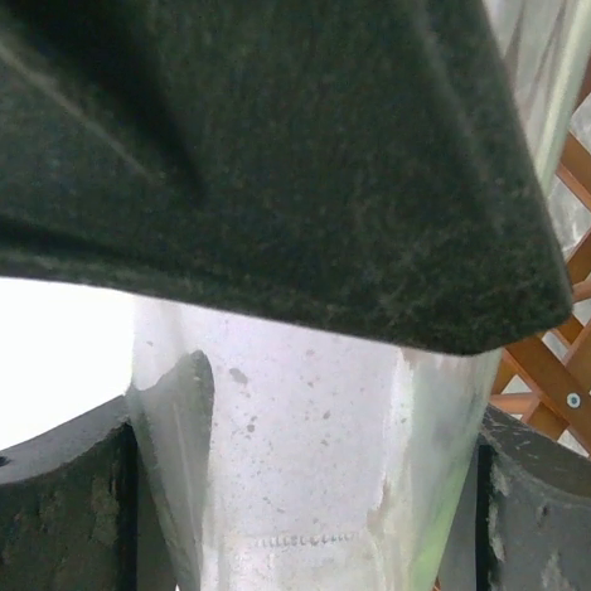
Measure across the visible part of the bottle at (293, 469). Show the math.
Actual size: about 5.8 cm
Edges: (140, 447), (461, 495)
Apparent size = sqrt((461 - 140)^2 + (495 - 447)^2) = 325 px
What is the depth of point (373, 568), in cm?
9.8
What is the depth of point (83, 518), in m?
0.079
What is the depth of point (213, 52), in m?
0.041
